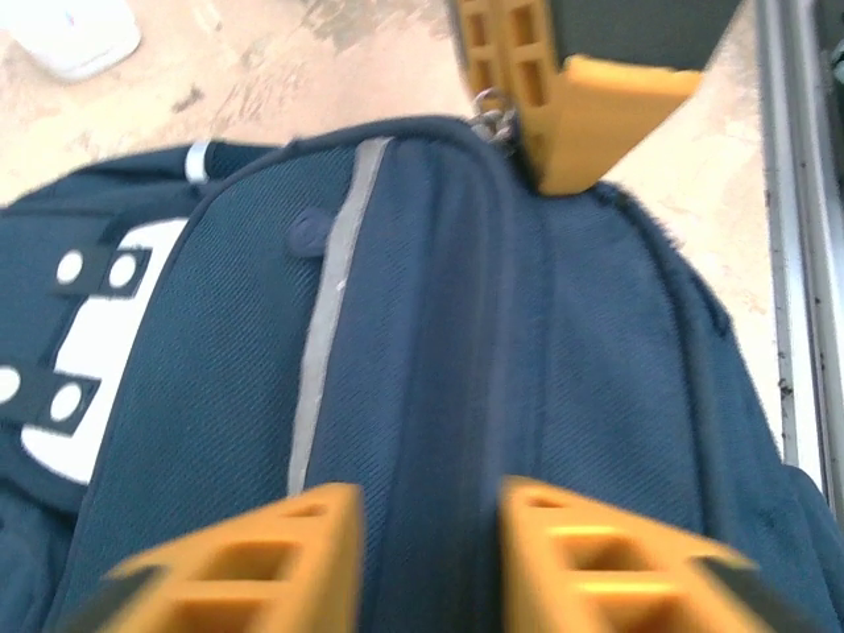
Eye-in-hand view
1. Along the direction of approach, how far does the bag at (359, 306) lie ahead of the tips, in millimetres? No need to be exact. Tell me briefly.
Still 38mm.
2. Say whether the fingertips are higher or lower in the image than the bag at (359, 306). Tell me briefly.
The fingertips are lower in the image.
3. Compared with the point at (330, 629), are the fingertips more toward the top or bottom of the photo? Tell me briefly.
The fingertips are nearer the top of the photo than the point at (330, 629).
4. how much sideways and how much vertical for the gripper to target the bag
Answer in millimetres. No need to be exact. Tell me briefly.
The move is 14mm to the left and 21mm up.
